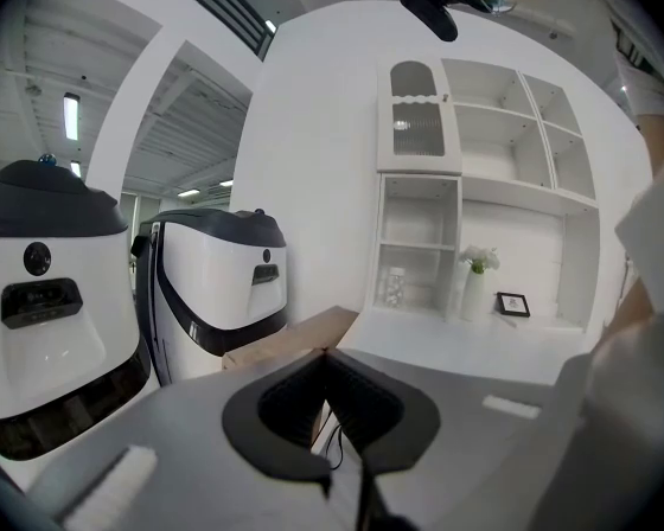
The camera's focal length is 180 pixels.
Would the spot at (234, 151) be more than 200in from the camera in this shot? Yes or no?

No.

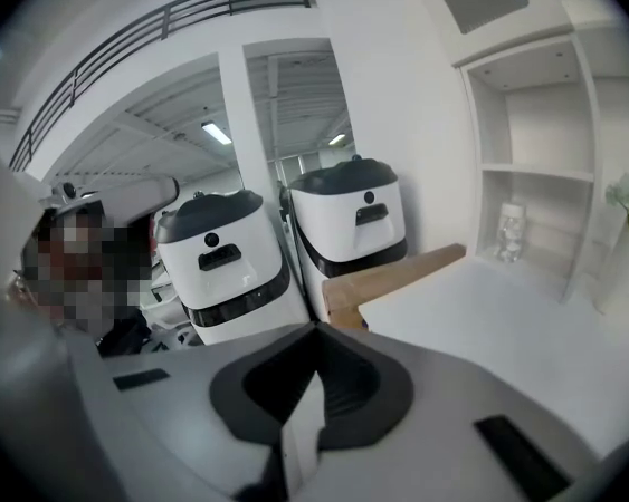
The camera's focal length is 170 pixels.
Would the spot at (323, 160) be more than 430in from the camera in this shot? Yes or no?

No.

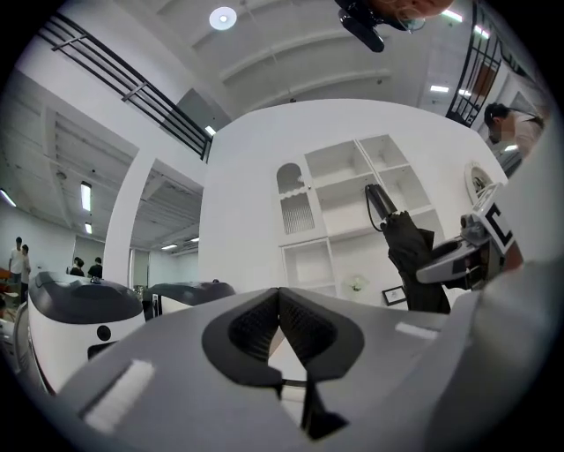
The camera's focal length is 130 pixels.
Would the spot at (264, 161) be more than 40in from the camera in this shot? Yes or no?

Yes.

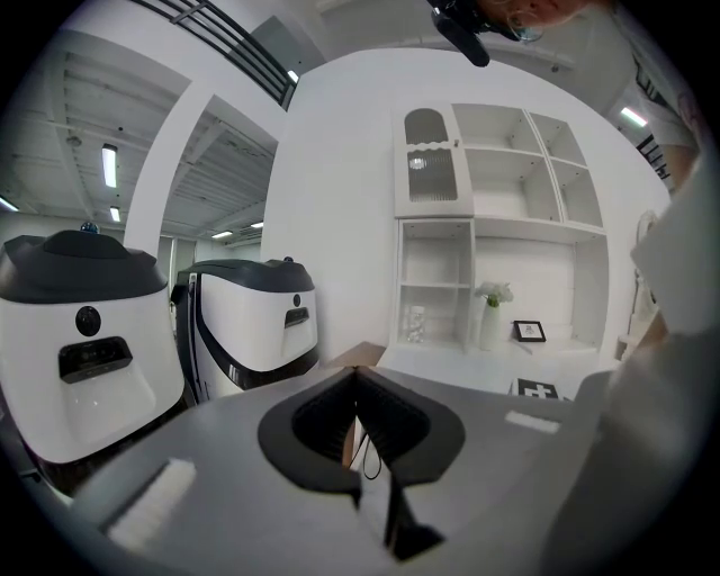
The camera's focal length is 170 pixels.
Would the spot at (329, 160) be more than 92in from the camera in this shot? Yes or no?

No.

